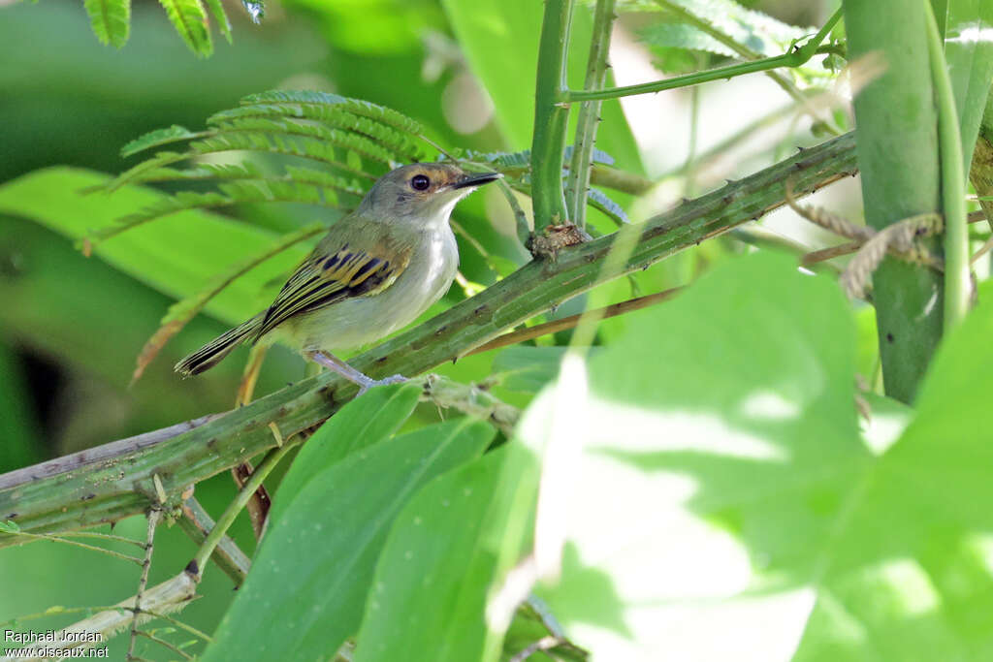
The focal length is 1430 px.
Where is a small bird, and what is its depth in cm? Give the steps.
Pixel: (363, 273)
Opposite edges: (183, 374), (499, 174)
Size in the image = sqrt((499 - 183)**2 + (374 - 174)**2) = 374 px
Physical size ~ 9.8 cm
Depth = focal length * physical size / size in the image = 1430 * 9.8 / 374 = 37.5 cm
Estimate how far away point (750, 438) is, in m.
0.152
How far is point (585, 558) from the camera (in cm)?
15.0
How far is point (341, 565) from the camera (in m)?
0.170
